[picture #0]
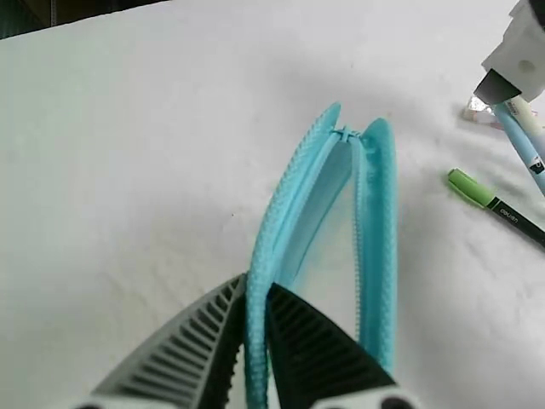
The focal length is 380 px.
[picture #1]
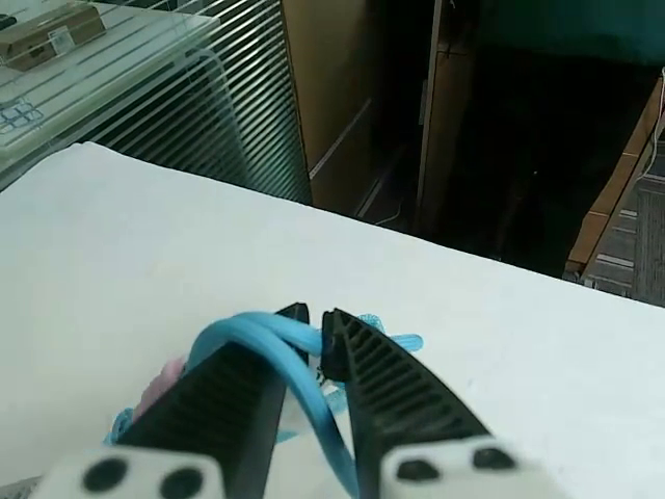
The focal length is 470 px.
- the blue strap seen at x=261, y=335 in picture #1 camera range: 11.5 centimetres
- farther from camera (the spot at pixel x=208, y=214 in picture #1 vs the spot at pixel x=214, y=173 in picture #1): the spot at pixel x=214, y=173 in picture #1
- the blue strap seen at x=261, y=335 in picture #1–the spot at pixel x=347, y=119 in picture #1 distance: 141.2 centimetres
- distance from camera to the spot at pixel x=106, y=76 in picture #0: 41.7 centimetres
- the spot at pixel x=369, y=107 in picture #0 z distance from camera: 37.6 centimetres
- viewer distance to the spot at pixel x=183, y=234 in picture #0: 34.1 centimetres
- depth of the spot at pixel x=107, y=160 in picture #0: 37.7 centimetres
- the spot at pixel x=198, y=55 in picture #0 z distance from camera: 41.7 centimetres
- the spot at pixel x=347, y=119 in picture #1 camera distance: 145.9 centimetres
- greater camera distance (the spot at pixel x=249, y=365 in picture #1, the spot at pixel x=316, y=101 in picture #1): the spot at pixel x=316, y=101 in picture #1
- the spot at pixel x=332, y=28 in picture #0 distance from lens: 41.7 centimetres
